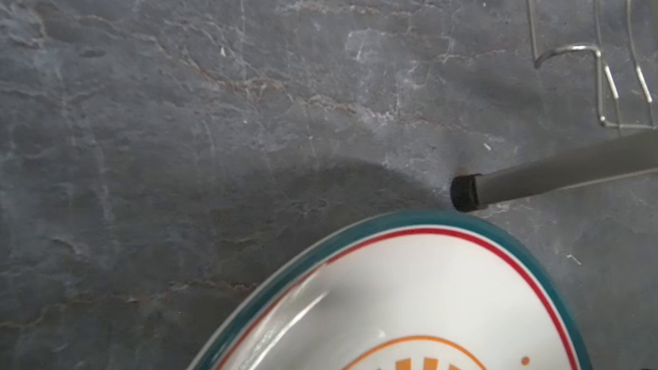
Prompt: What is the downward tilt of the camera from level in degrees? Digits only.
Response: 54

